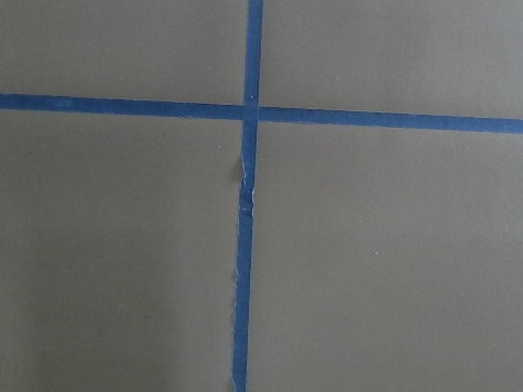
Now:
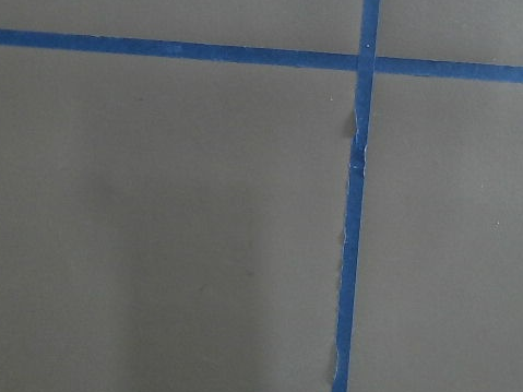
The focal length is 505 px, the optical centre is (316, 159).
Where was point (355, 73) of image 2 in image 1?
[241, 122]
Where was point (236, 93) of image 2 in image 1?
[127, 144]
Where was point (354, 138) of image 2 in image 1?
[242, 182]
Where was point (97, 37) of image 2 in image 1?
out of view
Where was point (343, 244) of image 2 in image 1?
[235, 281]
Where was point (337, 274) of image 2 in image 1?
[231, 311]
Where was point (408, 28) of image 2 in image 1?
[288, 81]
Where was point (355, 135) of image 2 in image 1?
[243, 180]
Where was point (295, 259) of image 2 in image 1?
[190, 299]
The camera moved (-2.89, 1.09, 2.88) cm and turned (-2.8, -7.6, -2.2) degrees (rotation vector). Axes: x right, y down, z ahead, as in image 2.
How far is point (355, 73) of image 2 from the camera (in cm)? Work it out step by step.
In image 1: (241, 122)
Lens distortion: small
Corrected for the turn = (241, 122) rotated by (2.8, 7.6, 2.2) degrees = (310, 96)
Parallax in x = 310 − 355 = -45 px
Pixels from centre = 310 − 316 = -6 px
Depth = (focal length × move right − pixels from centre × move ahead) / parallax = (505 × (-2.89) − (-6) × 2.88) / (-45) = (-1459.45 − (-17.28)) / (-45) = -1442.17 / (-45) = 32.0 cm
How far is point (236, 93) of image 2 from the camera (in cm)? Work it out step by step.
In image 1: (127, 144)
Lens distortion: small
Corrected for the turn = (127, 144) rotated by (2.8, 7.6, 2.2) degrees = (201, 115)
Parallax in x = 201 − 236 = -35 px
Pixels from centre = 201 − 316 = -115 px
Depth = (focal length × move right − pixels from centre × move ahead) / parallax = (505 × (-2.89) − (-115) × 2.88) / (-35) = (-1459.45 − (-331.2)) / (-35) = -1128.25 / (-35) = 32.2 cm
